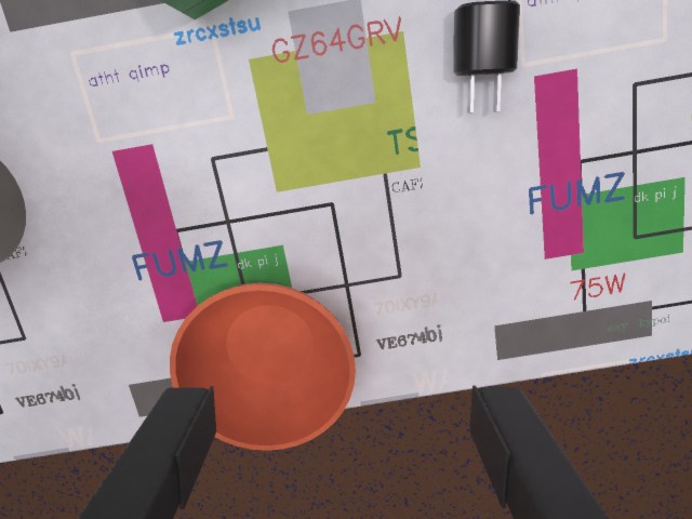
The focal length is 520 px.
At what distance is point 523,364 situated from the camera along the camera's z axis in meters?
0.304

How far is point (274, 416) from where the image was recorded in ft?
0.960

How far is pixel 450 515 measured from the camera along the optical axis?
3.811 ft

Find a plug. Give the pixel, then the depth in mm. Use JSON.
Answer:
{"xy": [486, 43], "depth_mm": 231}

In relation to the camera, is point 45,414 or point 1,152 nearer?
point 1,152

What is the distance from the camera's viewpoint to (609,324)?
0.976 ft

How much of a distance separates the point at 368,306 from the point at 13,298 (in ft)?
0.648

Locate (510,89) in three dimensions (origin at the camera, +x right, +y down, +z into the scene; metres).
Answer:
(0.083, -0.085, 0.258)

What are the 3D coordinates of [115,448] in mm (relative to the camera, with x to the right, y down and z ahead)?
(-490, 401, 1096)

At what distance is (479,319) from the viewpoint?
0.969ft

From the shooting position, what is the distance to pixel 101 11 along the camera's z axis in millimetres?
245

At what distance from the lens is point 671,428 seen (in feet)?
3.619

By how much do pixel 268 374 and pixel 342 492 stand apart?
95.2 centimetres

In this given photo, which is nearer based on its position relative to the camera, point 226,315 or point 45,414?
point 226,315

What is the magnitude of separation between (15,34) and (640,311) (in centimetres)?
35.8

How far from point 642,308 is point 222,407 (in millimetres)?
245

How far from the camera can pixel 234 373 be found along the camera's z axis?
0.974 ft

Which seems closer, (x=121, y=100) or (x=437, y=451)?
(x=121, y=100)

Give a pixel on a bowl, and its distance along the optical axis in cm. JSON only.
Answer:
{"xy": [266, 364], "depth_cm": 29.7}
